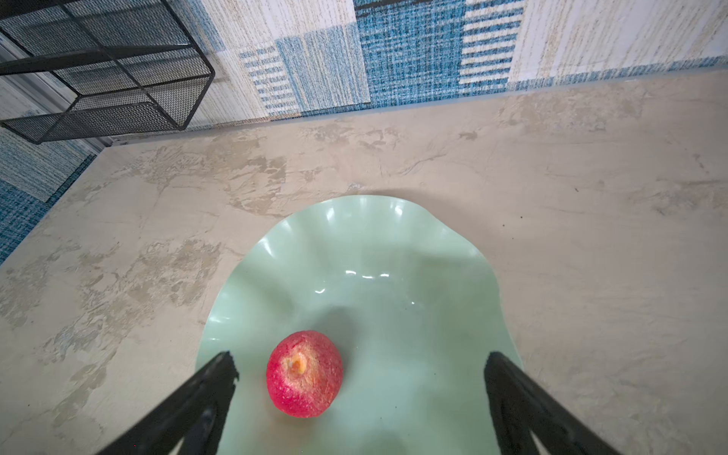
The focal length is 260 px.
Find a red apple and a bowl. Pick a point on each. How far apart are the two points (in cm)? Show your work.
Red apple: pixel (304, 375), depth ≈ 18.1 cm
Bowl: pixel (360, 270), depth ≈ 25.3 cm
Offset in the image plane ≈ 6.9 cm
Depth offset = 25.3 - 18.1 = 7.2 cm
Distance = sqrt(offset in the image plane^2 + depth offset^2) = sqrt(6.9^2 + 7.2^2) = 10.0 cm
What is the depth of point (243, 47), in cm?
39.9
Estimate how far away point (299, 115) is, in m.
0.475
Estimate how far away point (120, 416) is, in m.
0.247
